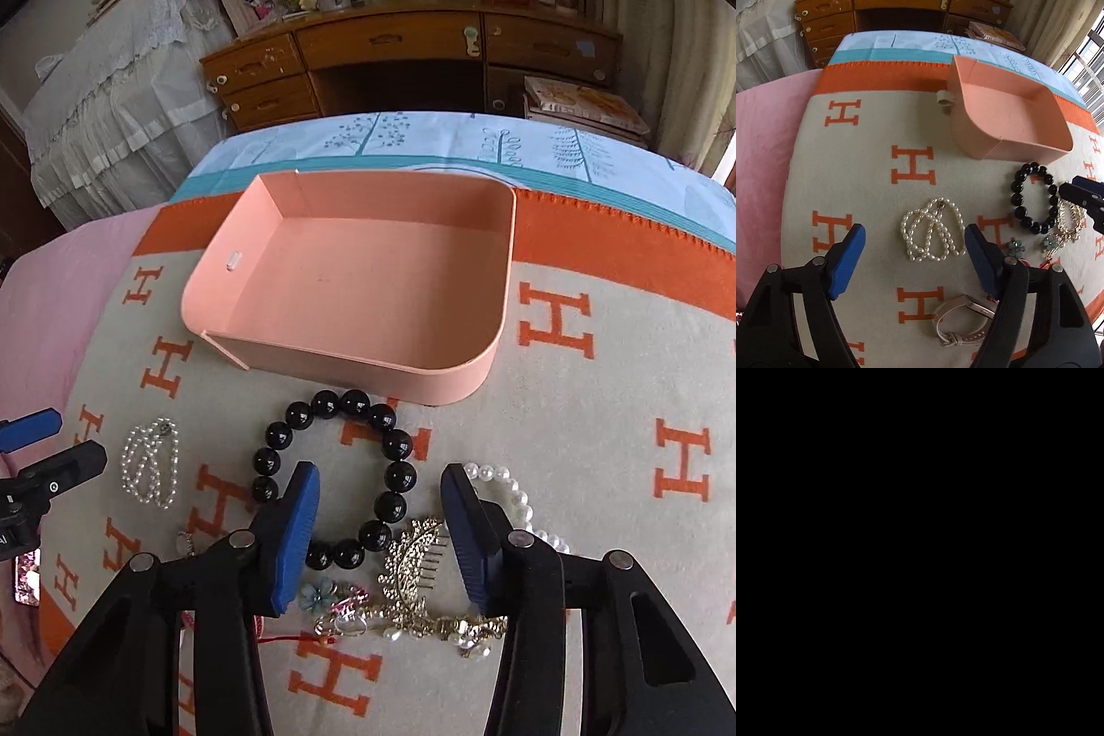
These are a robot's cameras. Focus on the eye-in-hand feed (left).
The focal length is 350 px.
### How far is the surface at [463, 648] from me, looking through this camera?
The surface at [463, 648] sits about 12.2 cm away.

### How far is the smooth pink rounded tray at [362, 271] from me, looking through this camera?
The smooth pink rounded tray at [362, 271] sits about 21.7 cm away.

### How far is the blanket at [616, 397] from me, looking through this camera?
The blanket at [616, 397] sits about 15.3 cm away.

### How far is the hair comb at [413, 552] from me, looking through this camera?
The hair comb at [413, 552] sits about 14.7 cm away.

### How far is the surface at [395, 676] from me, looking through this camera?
The surface at [395, 676] sits about 12.2 cm away.

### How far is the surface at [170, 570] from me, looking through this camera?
The surface at [170, 570] sits about 6.3 cm away.

